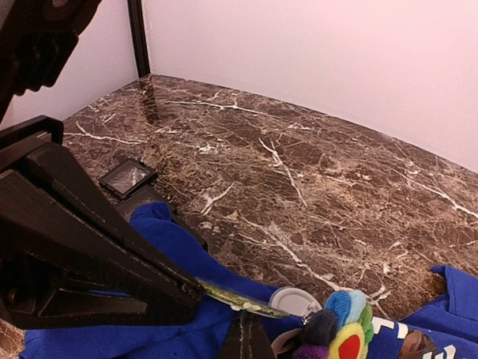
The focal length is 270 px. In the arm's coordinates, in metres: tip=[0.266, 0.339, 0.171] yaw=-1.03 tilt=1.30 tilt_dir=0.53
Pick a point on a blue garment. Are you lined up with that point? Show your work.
Blue garment: pixel (182, 352)
Going straight down, the gripper lands at: (246, 327)
Error right in the picture ~ -0.025 m
Error up in the picture ~ -0.010 m
Picture right, in the arm's axes = (cos(yaw), sin(yaw)) = (cos(-1.03), sin(-1.03)) = (0.515, -0.857)
Picture up, in the arm's axes = (-sin(yaw), cos(yaw)) = (0.857, 0.515)
Move = error right * picture right + error up * picture up = -0.025 * (0.515, -0.857) + (-0.010) * (0.857, 0.515) = (-0.021, 0.016) m
Goal = tip + move = (0.266, 0.339) + (-0.021, 0.016) = (0.245, 0.355) m
Length of the move = sqrt((-0.021)**2 + 0.016**2) = 0.026 m
Lined up (within 0.02 m)? 0.026 >= 0.02, so no
